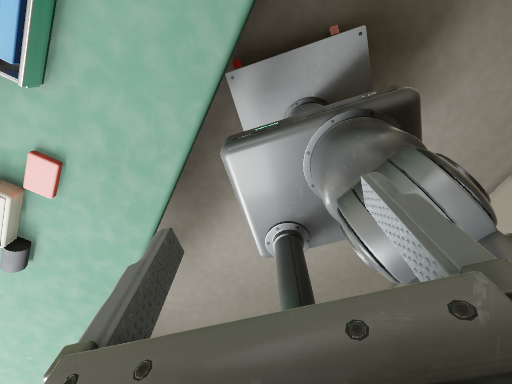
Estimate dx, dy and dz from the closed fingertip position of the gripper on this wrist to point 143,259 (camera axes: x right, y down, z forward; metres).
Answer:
(-0.062, 0.019, -0.022)

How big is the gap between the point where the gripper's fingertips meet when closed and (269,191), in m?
0.33

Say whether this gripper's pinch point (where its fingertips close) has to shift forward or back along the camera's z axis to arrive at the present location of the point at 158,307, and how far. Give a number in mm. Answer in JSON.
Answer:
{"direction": "back", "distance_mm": 29}

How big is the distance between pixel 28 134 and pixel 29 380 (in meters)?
0.88

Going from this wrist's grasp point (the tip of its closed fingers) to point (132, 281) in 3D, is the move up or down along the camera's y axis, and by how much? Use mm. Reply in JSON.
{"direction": "down", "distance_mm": 26}

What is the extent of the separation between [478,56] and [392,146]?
120.2cm

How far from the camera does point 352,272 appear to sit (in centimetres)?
161.9

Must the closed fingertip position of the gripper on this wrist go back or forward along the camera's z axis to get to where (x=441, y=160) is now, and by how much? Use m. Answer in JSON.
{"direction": "forward", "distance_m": 0.087}

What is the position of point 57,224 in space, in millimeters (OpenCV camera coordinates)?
(-460, 75, 613)

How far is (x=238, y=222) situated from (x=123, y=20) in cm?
113.9

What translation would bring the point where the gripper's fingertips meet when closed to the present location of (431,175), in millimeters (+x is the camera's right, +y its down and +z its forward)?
(149, -29, 80)

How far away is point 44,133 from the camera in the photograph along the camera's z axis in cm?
52.0

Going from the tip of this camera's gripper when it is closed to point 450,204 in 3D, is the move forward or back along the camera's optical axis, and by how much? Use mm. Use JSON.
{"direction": "forward", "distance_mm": 71}

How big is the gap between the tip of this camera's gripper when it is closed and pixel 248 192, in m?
0.33

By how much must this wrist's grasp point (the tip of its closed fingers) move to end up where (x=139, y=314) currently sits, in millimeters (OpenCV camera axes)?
(-54, 37, -44)

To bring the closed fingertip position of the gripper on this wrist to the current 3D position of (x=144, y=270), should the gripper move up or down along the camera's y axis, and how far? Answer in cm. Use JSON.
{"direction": "down", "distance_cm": 2.3}

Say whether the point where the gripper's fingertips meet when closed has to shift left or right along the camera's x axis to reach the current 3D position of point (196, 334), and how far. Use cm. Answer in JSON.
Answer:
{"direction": "left", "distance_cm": 2.1}

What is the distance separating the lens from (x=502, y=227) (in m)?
1.25

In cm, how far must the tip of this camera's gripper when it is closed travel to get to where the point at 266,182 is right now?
32.0

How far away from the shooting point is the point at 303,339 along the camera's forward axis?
0.188 feet
